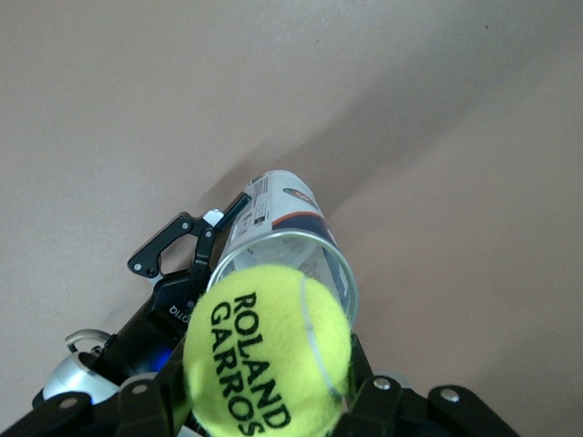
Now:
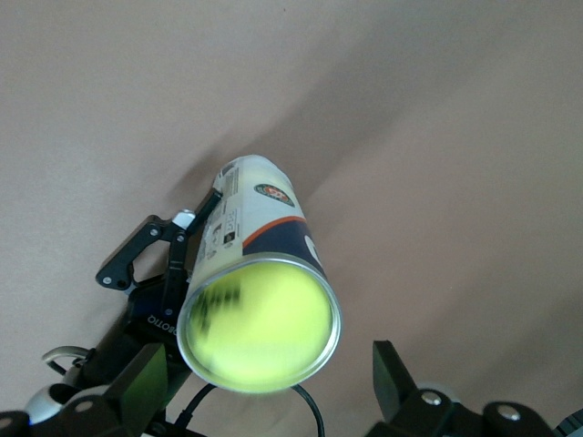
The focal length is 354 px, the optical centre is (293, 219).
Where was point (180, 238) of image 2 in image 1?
[208, 234]
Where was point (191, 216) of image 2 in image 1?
[220, 214]
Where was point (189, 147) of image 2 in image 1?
[222, 159]
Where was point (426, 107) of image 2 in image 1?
[448, 134]
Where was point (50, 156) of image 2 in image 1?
[101, 159]
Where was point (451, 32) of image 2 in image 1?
[473, 65]
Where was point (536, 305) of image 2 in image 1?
[565, 345]
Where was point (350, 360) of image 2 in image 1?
hidden
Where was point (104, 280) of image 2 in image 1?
[135, 267]
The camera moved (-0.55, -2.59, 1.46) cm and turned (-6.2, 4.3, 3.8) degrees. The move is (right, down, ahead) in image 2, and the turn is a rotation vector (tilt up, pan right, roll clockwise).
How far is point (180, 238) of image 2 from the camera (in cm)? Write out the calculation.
Match in image 1: (208, 234)
Lens distortion: small
Without the rotation = (208, 234) rotated by (6.2, -4.3, -3.8) degrees = (179, 202)
Parallax in y = 202 - 238 = -36 px
Pixels from centre = 202 - 219 = -17 px
Depth = (focal length × move down - pixels from centre × move ahead) / parallax = (354 × (-2.59) - (-17) × 1.46) / (-36) = (-916.86 - (-24.82)) / (-36) = -892.04 / (-36) = 24.8 cm
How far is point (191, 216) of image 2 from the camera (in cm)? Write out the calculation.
Match in image 1: (220, 214)
Lens distortion: small
Without the rotation = (220, 214) rotated by (6.2, -4.3, -3.8) degrees = (190, 181)
Parallax in y = 181 - 216 = -35 px
Pixels from centre = 181 - 219 = -38 px
Depth = (focal length × move down - pixels from centre × move ahead) / parallax = (354 × (-2.59) - (-38) × 1.46) / (-35) = (-916.86 - (-55.48)) / (-35) = -861.38 / (-35) = 24.6 cm
